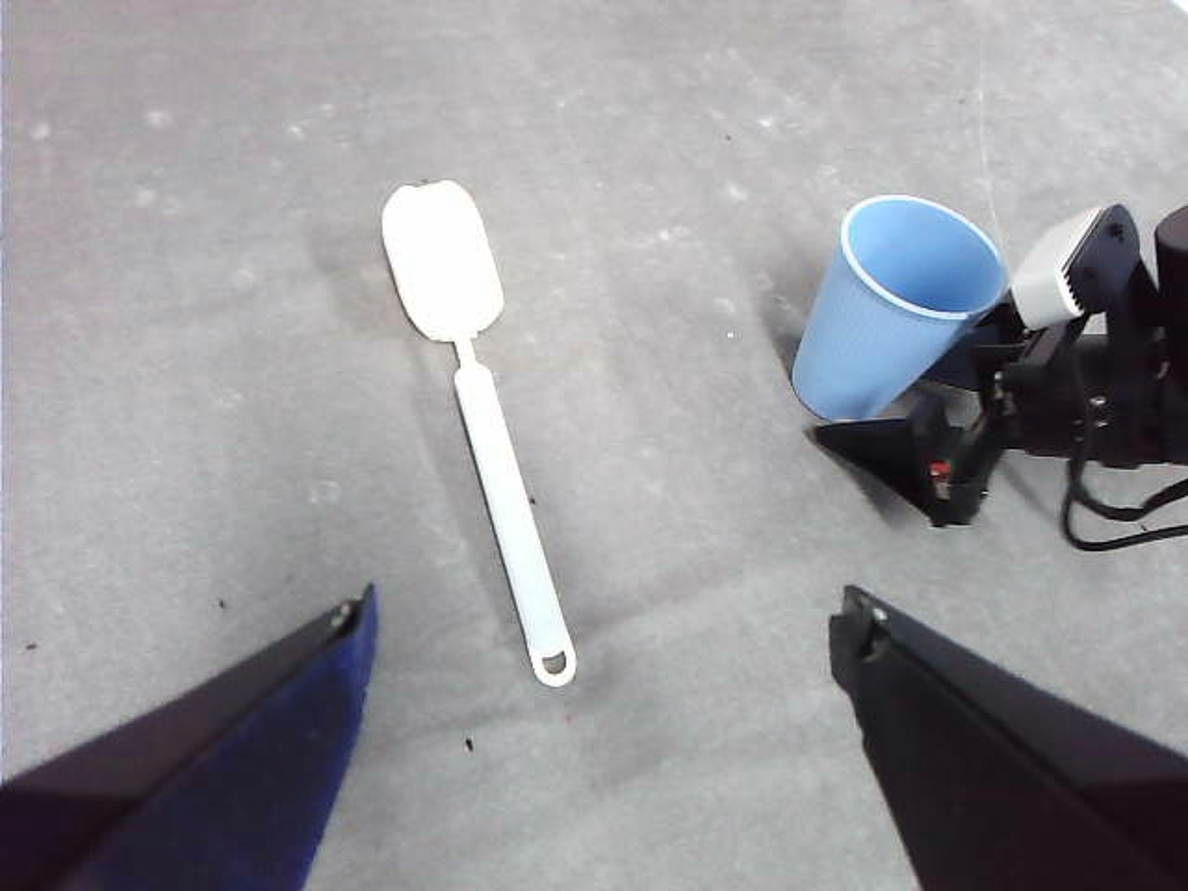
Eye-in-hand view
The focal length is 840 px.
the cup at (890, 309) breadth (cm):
7.2
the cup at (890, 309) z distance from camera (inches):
15.5
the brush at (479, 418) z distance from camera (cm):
41.8
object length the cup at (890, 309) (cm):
12.2
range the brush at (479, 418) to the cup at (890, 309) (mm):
203
